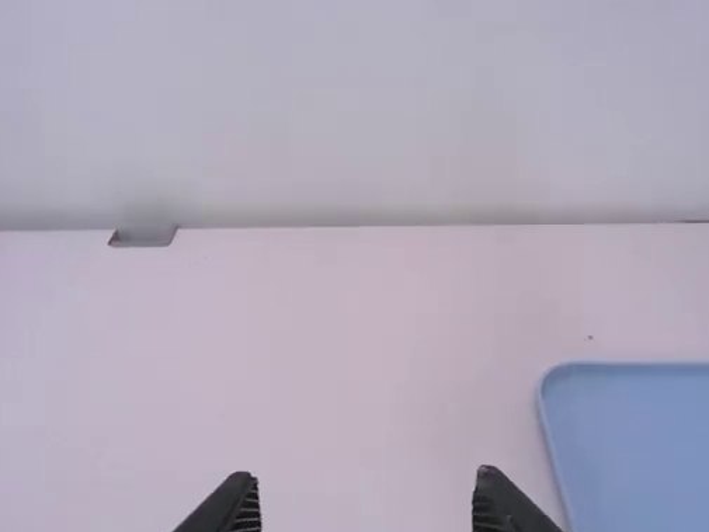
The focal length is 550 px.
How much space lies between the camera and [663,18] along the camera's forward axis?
0.460 metres

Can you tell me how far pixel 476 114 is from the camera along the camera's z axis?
20.42 inches

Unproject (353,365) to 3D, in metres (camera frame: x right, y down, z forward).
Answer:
(-0.001, 0.076, 0.418)

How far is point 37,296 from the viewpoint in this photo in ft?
1.624

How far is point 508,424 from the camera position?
0.369 metres

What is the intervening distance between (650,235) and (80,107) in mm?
564

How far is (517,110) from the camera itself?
51.4cm

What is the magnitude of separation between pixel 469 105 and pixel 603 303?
21.4 centimetres

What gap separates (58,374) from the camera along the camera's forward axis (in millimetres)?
420

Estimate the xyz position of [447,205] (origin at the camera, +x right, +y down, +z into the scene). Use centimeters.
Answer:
(9.6, -6.2, 57.7)

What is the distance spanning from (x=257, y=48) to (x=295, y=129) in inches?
3.11

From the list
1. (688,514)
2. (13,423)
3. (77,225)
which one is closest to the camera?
(688,514)

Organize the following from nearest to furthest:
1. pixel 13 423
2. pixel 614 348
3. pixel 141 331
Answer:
pixel 13 423
pixel 614 348
pixel 141 331

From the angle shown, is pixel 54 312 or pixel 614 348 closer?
pixel 614 348

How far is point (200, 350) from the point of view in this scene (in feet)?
1.429

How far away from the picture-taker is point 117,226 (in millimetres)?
604

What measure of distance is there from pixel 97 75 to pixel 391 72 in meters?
0.266

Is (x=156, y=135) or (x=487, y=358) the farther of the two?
(x=156, y=135)

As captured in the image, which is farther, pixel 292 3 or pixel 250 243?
pixel 250 243

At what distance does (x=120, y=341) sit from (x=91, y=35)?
0.267m

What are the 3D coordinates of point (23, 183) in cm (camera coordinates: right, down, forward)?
(-34.4, -8.6, 57.7)

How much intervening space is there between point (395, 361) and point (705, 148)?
37.5 cm

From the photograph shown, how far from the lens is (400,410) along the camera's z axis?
1.254ft
